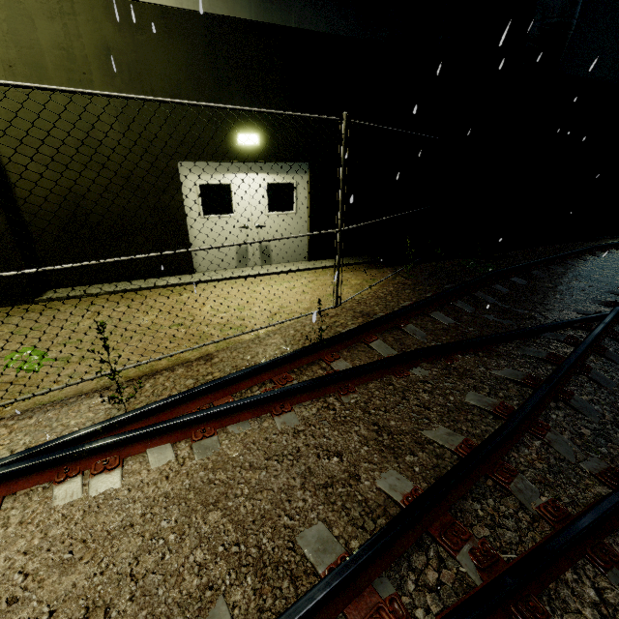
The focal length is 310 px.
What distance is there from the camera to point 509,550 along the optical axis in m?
2.06

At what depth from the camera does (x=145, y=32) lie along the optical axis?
557 centimetres

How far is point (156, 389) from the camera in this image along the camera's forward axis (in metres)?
3.62

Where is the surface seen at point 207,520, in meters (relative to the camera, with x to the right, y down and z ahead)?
(-0.74, 1.53, 2.24)

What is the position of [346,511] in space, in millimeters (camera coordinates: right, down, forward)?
(276, 1497, 2297)

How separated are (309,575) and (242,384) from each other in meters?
1.90

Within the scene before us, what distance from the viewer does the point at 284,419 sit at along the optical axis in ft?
10.2

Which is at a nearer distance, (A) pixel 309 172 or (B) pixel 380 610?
(B) pixel 380 610

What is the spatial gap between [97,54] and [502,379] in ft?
27.0

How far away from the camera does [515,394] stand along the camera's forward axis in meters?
3.43

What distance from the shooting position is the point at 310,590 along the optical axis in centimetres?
168

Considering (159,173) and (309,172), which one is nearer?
(159,173)

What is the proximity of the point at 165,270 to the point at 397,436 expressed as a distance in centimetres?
642

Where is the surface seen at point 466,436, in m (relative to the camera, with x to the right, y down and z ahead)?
(1.48, 1.20, 2.91)

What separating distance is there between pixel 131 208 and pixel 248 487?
632 cm

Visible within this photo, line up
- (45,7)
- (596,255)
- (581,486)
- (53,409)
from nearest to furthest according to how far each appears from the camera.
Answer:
(581,486), (53,409), (45,7), (596,255)

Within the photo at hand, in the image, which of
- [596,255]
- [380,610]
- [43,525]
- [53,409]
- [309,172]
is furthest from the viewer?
[596,255]

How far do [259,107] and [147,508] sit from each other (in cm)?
732

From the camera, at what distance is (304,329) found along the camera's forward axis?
493cm

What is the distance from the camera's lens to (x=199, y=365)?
4.12 m

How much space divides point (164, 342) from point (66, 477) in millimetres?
2487

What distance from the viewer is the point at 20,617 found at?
1756mm

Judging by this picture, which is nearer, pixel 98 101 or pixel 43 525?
pixel 43 525
